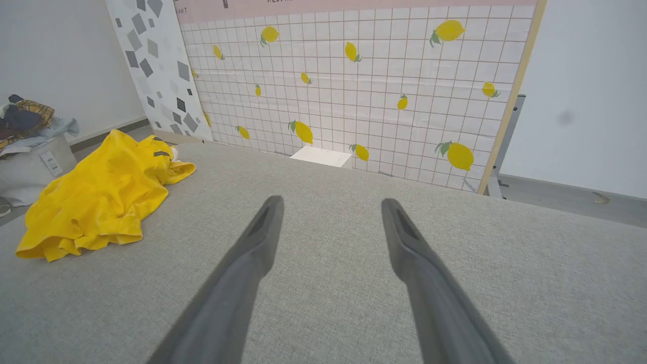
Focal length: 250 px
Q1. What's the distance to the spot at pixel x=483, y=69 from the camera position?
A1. 26.4in

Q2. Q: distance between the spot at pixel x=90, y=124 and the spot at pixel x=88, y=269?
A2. 76.2in

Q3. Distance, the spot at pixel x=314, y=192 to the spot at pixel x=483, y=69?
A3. 24.8in

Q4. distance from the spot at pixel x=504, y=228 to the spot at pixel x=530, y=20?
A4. 23.6in

